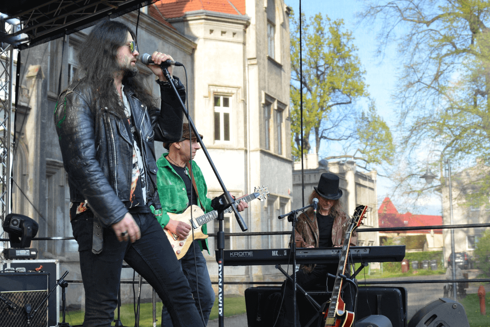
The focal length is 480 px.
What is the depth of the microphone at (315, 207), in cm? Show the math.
Edges: (314, 197), (314, 214)
Actual size parallel to the image plane ≈ 11.1 cm
Apparent size = 214 - 197 = 17 px
Distance = focal length × actual size / apparent size = 480 × 11.1 / 17 = 313.4 cm
